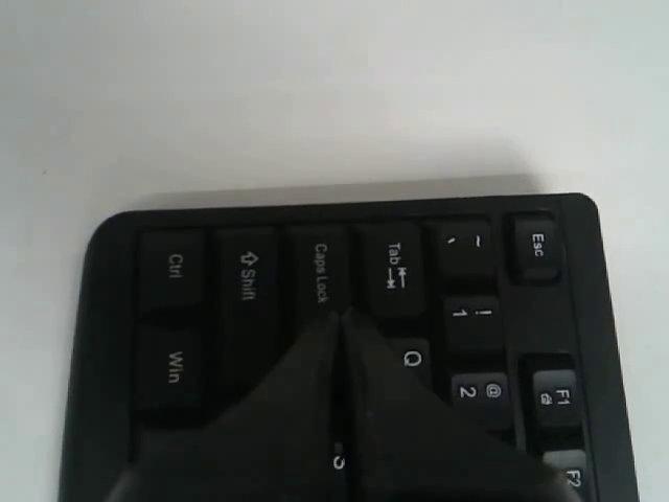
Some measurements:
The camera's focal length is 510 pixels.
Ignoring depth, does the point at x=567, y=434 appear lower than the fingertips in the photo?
Yes.
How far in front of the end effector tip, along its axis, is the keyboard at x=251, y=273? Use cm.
About 1.9 centimeters.
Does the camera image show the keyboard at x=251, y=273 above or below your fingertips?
Above.
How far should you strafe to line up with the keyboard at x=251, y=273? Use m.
Left by 0.022 meters.
